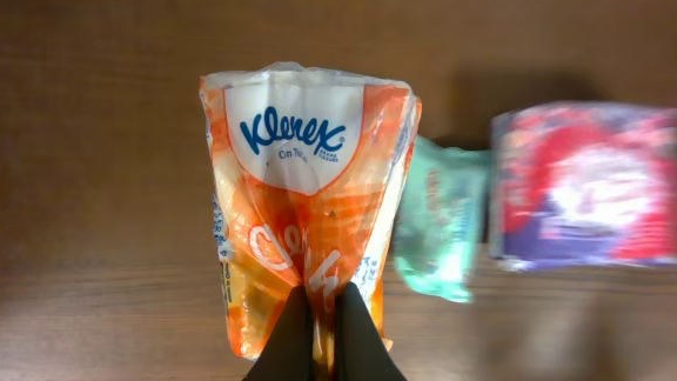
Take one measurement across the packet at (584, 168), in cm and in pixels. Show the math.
Real size: about 12.0 cm
Edges: (584, 102), (586, 263)
Size in the image = sqrt((586 - 584)^2 + (263 - 102)^2) = 161 px
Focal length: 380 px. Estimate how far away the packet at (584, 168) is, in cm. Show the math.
Distance = focal length * real size / size in the image = 380 * 12.0 / 161 = 28.3 cm
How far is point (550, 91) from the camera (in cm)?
33.4
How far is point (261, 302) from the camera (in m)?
0.096
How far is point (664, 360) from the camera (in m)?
0.354
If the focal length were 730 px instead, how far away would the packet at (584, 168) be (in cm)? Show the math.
Distance = focal length * real size / size in the image = 730 * 12.0 / 161 = 54.4 cm
